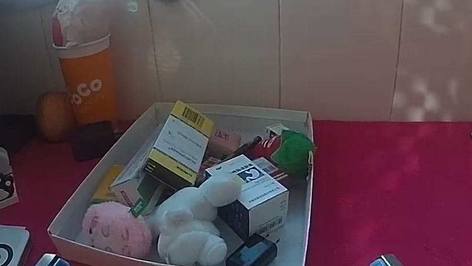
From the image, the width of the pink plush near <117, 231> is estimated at 5 centimeters.
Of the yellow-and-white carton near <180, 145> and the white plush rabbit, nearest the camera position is the white plush rabbit.
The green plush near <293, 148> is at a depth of 39 centimeters.
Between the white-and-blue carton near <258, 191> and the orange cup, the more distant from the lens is the orange cup.
